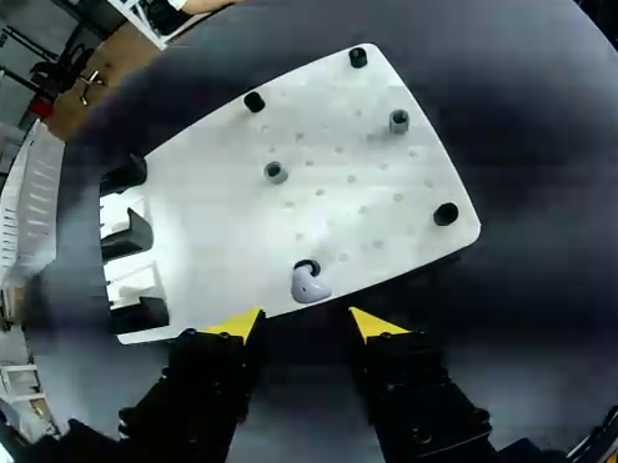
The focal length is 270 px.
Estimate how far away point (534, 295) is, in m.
0.114
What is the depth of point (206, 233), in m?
0.168
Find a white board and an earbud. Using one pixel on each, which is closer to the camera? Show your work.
White board: at (352, 175), depth ≈ 15.0 cm
Earbud: at (309, 286), depth ≈ 11.6 cm
Comparison: 11.6 < 15.0
Closer to the camera: earbud
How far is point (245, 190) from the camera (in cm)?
16.6
